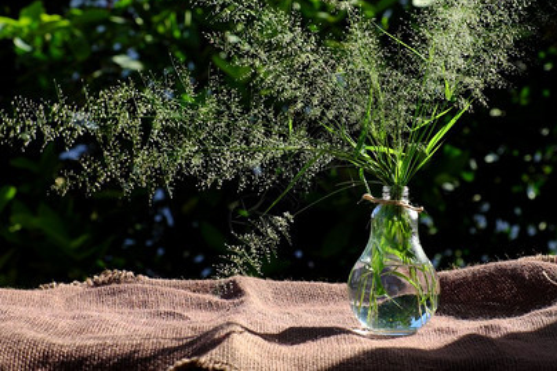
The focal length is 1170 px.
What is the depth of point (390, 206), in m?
1.131
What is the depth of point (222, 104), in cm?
123.1
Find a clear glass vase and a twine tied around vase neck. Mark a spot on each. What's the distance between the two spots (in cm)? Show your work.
Clear glass vase: at (393, 272), depth: about 111.5 cm
Twine tied around vase neck: at (392, 202), depth: about 112.3 cm
Offset across the image: about 6.7 cm
Depth offset = 112.3 - 111.5 = 0.8 cm
Straight-line distance = sqrt(offset across the image^2 + depth offset^2) = sqrt(6.7^2 + 0.8^2) = 6.7 cm
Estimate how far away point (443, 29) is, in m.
1.194
